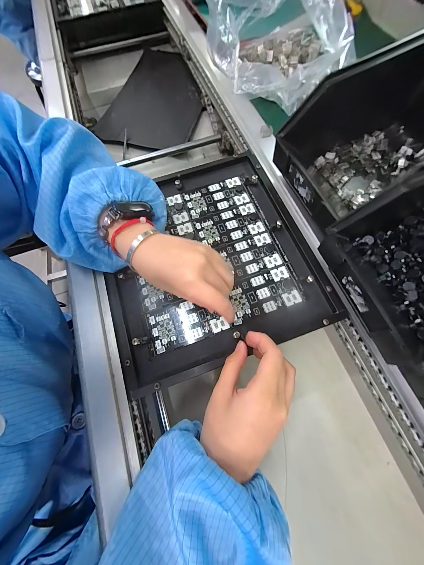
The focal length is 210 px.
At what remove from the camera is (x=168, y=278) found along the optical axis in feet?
0.658

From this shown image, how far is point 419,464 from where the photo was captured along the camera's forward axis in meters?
0.233

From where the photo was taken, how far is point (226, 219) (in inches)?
12.36

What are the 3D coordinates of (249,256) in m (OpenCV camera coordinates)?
(0.052, -0.036, 0.292)

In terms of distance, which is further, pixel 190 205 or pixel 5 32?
pixel 5 32

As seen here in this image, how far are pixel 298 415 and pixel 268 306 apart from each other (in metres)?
0.186

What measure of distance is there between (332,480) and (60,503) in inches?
14.73

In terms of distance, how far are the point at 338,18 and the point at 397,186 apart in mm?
227

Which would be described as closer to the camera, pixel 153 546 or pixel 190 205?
pixel 153 546

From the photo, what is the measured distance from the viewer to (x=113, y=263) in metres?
0.255

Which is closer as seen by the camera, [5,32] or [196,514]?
[196,514]

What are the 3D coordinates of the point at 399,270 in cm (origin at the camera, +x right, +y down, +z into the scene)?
(22.8, -1.5, 25.3)

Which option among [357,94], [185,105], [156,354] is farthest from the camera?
[185,105]

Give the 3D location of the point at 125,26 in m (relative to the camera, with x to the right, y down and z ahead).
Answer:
(-0.256, -0.759, 0.618)

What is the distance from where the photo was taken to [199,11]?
511 mm

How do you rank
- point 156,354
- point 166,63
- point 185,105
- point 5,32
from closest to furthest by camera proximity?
point 156,354 → point 185,105 → point 166,63 → point 5,32

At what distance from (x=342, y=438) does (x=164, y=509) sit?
0.279 metres

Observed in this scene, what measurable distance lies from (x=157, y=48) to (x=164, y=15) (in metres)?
0.110

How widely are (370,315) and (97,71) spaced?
1061 mm

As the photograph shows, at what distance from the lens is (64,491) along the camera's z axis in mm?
276

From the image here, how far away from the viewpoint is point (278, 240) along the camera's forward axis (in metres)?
0.301

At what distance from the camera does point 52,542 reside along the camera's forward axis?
0.288 metres

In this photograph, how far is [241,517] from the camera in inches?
5.24
